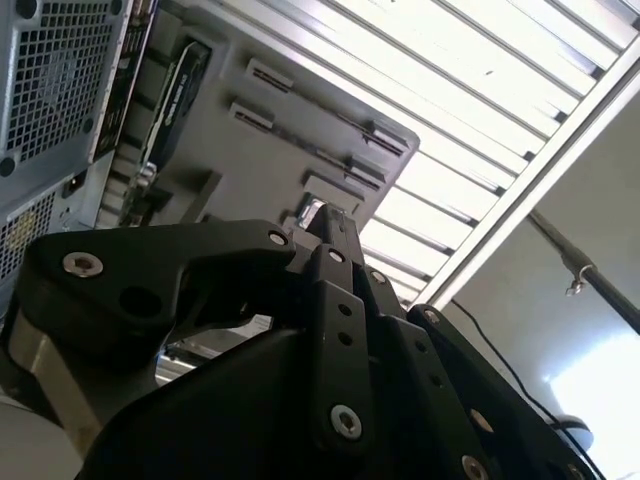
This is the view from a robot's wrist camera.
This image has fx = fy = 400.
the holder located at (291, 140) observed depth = 34.4 centimetres
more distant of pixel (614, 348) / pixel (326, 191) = Pixel (614, 348)
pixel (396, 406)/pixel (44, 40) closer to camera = Pixel (396, 406)
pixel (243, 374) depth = 7.1 centimetres
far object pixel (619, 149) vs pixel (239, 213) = Pixel (619, 149)
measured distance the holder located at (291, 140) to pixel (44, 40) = 19.0 centimetres
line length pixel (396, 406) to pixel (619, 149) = 131.4 centimetres
